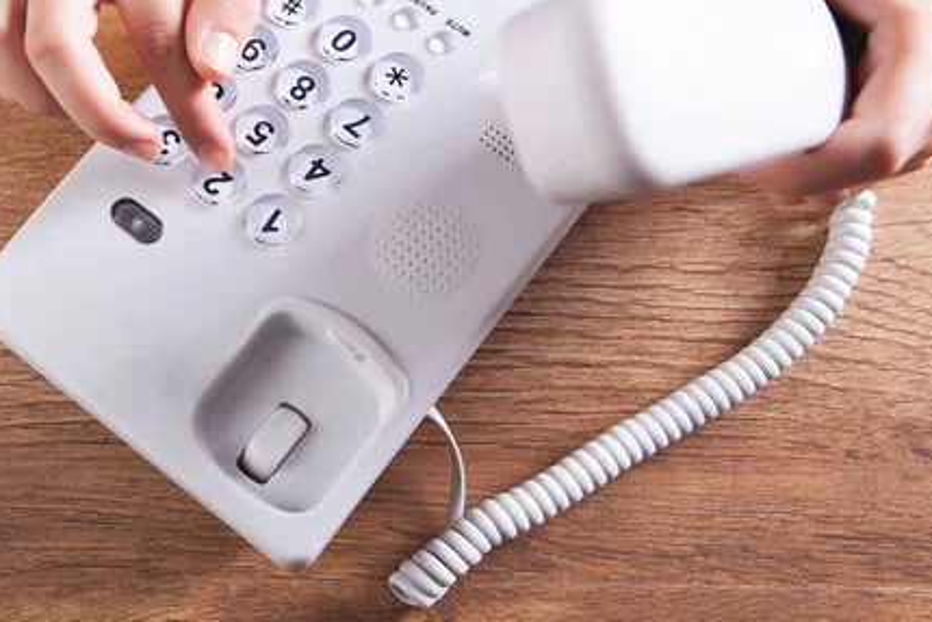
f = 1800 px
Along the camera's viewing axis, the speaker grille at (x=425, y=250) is 25 inches out.
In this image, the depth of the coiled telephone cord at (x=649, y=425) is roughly 26 inches.
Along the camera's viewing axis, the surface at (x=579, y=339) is 27 inches out.
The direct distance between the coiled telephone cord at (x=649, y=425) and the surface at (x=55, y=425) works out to 9 inches.
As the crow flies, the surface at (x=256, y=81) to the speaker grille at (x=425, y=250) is 4 inches.
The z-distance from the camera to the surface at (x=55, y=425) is 26 inches.
